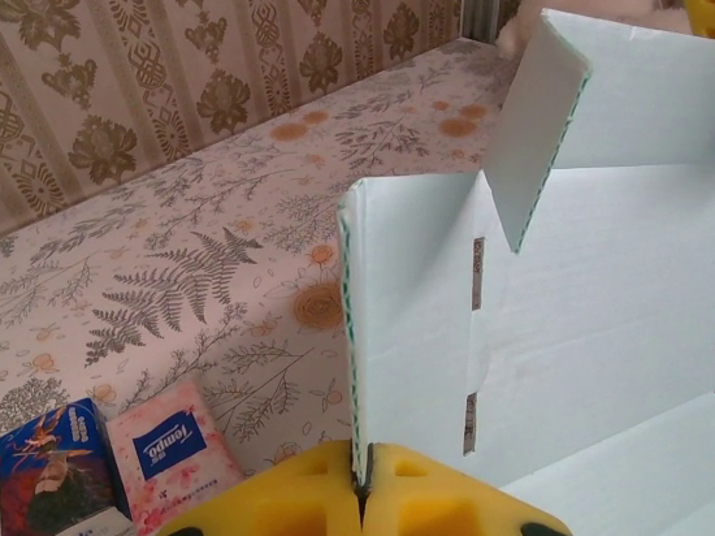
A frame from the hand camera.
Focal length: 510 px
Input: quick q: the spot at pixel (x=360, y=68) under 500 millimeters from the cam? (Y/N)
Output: N
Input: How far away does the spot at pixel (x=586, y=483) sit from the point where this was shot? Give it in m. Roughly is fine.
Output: Around 0.18 meters.
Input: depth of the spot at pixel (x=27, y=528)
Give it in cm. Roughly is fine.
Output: Maybe 23 centimeters.
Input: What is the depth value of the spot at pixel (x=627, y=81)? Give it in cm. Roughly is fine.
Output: Roughly 13 centimeters from the viewpoint.
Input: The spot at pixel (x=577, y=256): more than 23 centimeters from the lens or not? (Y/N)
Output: N
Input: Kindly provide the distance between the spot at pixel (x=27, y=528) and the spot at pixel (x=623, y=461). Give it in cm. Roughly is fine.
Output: It comes to 26 centimeters.
